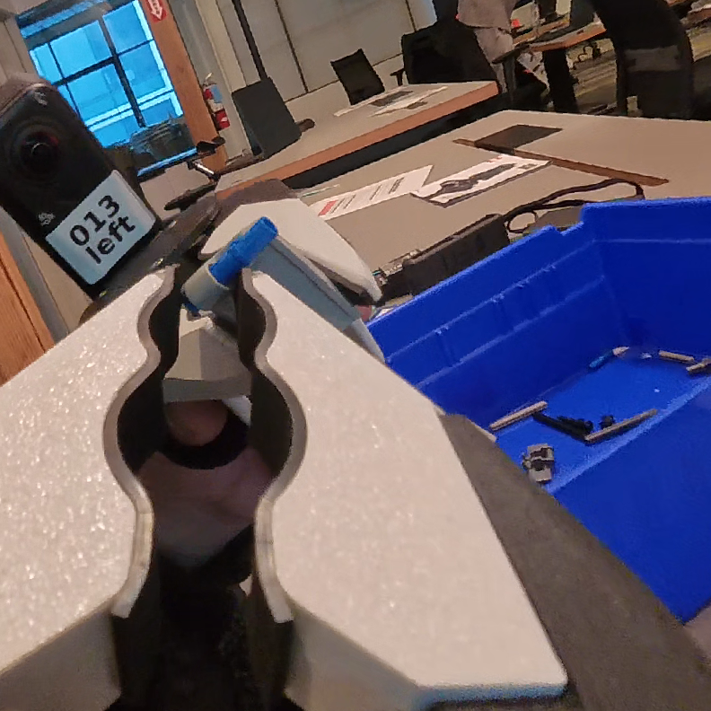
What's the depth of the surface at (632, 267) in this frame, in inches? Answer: 20.7 in.
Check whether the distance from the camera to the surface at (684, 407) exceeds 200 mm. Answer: Yep.
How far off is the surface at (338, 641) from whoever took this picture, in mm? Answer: 69 mm.
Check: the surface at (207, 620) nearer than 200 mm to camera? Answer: Nope.
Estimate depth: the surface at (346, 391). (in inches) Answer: 4.0 in.
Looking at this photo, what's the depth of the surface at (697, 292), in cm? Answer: 49.5 cm.
